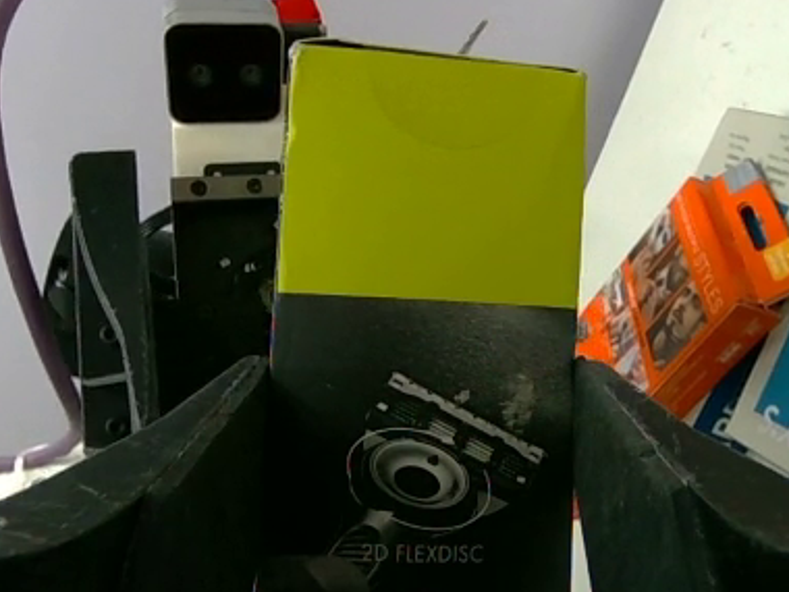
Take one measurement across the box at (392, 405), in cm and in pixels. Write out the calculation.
Physical size ≈ 4.7 cm
Endpoints: (276, 401), (569, 413)
Size in pixels = √((569 − 276)² + (413 − 401)²) = 293 px
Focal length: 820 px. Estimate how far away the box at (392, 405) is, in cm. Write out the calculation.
Depth = focal length × physical size / size in pixels = 820 × 4.7 / 293 = 13.2 cm
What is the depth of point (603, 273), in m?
0.617
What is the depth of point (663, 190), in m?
0.576
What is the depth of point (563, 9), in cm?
72.8
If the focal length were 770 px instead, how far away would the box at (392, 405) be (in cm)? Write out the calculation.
Depth = focal length × physical size / size in pixels = 770 × 4.7 / 293 = 12.4 cm
